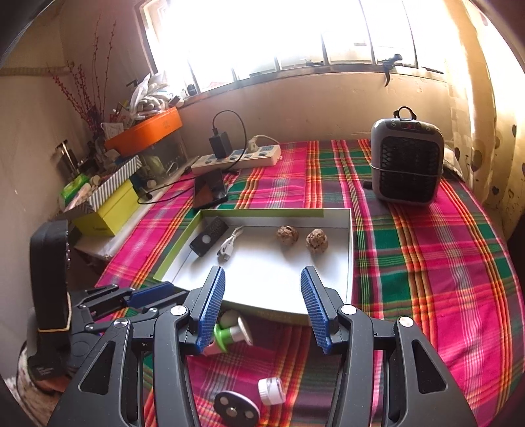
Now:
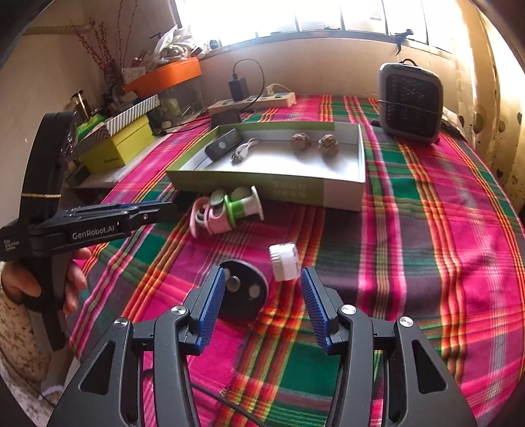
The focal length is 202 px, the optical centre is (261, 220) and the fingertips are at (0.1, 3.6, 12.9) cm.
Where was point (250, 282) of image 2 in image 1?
[244, 409]
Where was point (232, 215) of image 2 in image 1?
[222, 343]
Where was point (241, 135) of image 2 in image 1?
[225, 223]
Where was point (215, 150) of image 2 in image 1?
[200, 246]
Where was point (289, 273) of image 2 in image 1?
[275, 401]
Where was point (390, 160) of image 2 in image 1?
[383, 245]
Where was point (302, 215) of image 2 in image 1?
[288, 337]
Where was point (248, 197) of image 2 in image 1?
[235, 327]
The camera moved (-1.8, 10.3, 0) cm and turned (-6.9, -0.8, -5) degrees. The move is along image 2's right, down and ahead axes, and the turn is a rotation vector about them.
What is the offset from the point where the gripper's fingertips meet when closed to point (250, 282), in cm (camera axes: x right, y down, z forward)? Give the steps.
Match in image 1: (244, 409)
Lens distortion: too large to triangulate
Estimated depth ≈ 13.5 cm
Right of the camera ≈ -0.7 cm
Down from the camera ≈ 4.3 cm
From the fingertips = (right, down, depth) − fingertips = (-0.7, 4.3, 13.5) − (0.1, 3.6, 12.9) = (-0.8, 0.7, 0.6) cm
Is that point where the fingertips would close? yes
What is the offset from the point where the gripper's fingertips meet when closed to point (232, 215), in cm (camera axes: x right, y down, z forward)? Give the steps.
Match in image 1: (222, 343)
Lens distortion: too large to triangulate
Estimated depth ≈ 18.4 cm
Right of the camera = (x − centre x) × depth / focal length = (232 − 261) × 18.4 / 202 = -2.6 cm
Down from the camera = (y − centre y) × depth / focal length = (215 − 220) × 18.4 / 202 = -0.5 cm
From the fingertips = (right, down, depth) − fingertips = (-2.6, -0.5, 18.4) − (0.1, 3.6, 12.9) = (-2.7, -4.1, 5.5) cm
Is that point where the fingertips would close? no
